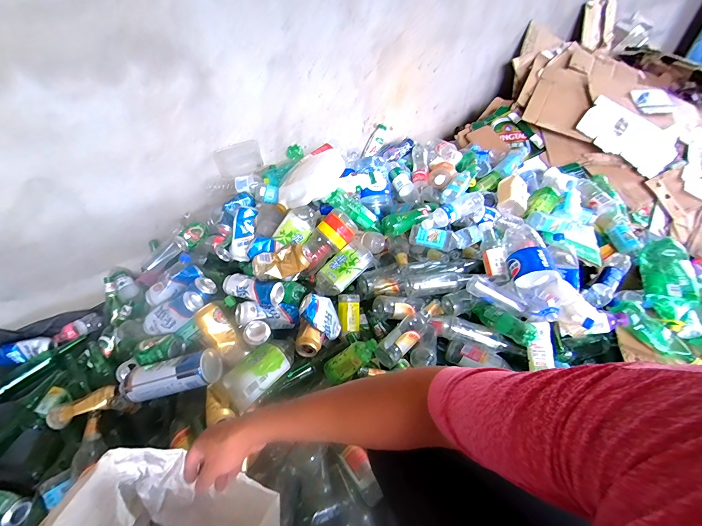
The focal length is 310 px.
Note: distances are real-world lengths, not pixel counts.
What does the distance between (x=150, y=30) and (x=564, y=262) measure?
135.9cm

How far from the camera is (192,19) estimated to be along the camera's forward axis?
89.7 cm

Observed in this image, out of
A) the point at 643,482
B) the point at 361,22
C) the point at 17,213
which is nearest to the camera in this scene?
the point at 643,482

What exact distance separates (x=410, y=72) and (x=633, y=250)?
1.108 metres

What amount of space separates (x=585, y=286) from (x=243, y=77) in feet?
4.412

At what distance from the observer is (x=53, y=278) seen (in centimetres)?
107.0

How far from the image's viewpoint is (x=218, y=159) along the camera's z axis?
115.8 cm

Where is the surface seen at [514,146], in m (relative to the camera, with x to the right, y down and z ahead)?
(0.724, -0.517, 1.399)

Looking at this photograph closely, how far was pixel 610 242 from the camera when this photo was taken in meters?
1.142

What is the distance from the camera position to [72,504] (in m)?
0.423

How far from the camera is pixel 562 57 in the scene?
1.504m

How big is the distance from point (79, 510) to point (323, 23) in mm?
1353

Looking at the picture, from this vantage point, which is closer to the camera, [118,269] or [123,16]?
[123,16]

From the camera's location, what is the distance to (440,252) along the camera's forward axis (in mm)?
980

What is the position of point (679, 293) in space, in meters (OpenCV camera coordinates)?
(0.985, 0.091, 0.946)

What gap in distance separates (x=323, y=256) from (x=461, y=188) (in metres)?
0.514

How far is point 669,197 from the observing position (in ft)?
4.012

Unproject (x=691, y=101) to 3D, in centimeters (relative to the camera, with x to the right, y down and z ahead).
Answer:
(160.7, -76.3, 149.0)

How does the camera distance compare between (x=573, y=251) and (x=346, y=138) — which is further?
(x=346, y=138)

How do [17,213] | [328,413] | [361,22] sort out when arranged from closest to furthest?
1. [328,413]
2. [17,213]
3. [361,22]

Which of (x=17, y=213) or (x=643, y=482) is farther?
(x=17, y=213)

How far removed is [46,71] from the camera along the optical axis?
2.640 feet

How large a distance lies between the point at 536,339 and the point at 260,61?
47.34 inches
